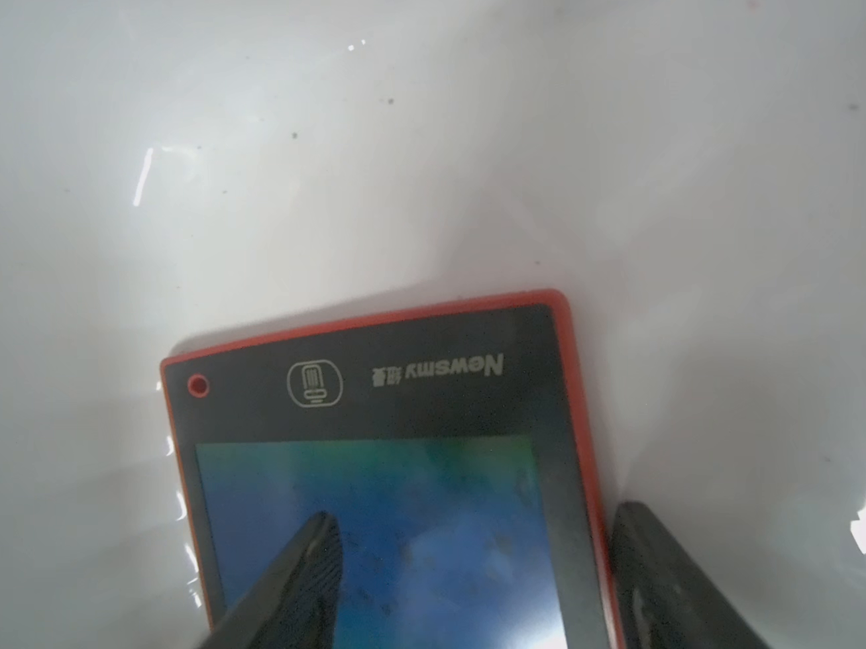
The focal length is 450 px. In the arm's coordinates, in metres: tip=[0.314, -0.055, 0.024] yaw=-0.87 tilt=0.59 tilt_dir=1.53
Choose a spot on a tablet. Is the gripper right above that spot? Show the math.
Tablet: at (409, 421)
Going straight down, the gripper lands at: (444, 513)
Error right in the picture ≈ -0.008 m
Error up in the picture ≈ 0.018 m
Picture right, in the arm's axes = (cos(yaw), sin(yaw)) = (cos(-0.87), sin(-0.87)) = (0.645, -0.764)
Picture up, in the arm's axes = (-sin(yaw), cos(yaw)) = (0.764, 0.645)
Move = error right · picture right + error up · picture up = -0.008 · (0.645, -0.764) + 0.018 · (0.764, 0.645) = (0.009, 0.018) m
Target = tip + move = (0.314, -0.055) + (0.009, 0.018) = (0.323, -0.037) m
Length of the move = √(0.009² + 0.018²) = 0.02012 m
Lined up (within 0.02 m)? 0.02012 ≥ 0.02, so no
